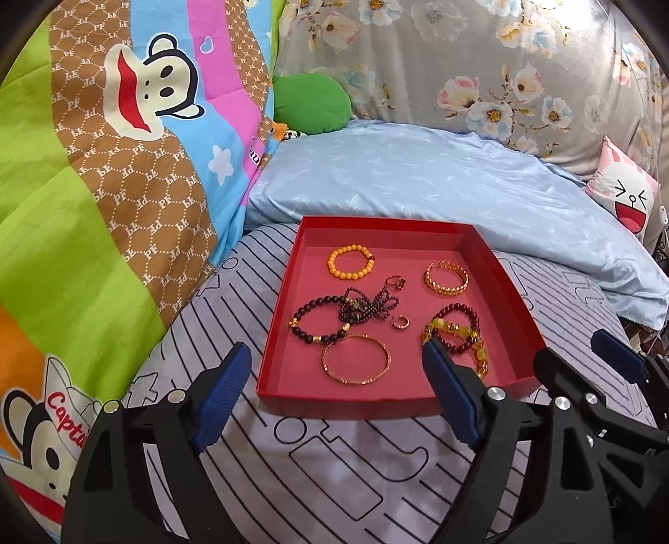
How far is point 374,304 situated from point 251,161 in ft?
1.172

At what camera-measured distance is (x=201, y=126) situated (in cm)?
29.4

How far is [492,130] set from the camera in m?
0.821

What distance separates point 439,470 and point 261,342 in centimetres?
19.2

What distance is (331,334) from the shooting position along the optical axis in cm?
24.2

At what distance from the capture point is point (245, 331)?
0.241 meters

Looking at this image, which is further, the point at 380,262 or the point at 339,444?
the point at 380,262

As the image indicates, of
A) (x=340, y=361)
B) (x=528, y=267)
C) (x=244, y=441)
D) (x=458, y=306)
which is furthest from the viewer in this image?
(x=528, y=267)

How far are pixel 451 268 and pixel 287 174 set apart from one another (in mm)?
342

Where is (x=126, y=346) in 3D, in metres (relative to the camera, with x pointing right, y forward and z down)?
(-0.206, 0.185, 0.073)

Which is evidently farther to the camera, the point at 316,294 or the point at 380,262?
the point at 380,262

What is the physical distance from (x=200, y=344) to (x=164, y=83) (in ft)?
1.190

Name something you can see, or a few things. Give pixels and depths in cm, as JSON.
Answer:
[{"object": "red tray", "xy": [508, 288], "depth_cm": 22.9}]

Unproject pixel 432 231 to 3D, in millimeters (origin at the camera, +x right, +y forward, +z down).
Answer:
(133, 327, -54)

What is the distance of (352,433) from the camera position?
0.168 metres

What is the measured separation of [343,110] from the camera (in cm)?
85.3

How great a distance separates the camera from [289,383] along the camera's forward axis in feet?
0.662

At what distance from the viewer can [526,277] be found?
0.300 metres
